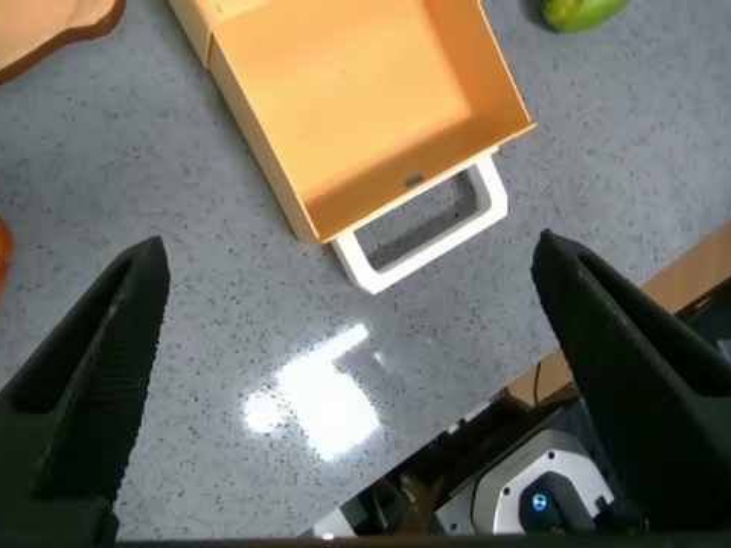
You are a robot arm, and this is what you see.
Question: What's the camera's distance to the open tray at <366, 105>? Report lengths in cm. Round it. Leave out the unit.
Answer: 41

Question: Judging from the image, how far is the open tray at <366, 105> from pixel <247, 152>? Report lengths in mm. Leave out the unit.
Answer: 108

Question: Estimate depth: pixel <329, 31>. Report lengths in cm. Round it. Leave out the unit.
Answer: 39

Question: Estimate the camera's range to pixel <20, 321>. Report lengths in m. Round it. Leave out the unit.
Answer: 0.32

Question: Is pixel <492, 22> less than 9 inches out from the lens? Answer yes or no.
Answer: No.

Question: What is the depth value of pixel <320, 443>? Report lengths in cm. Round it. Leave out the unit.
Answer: 40

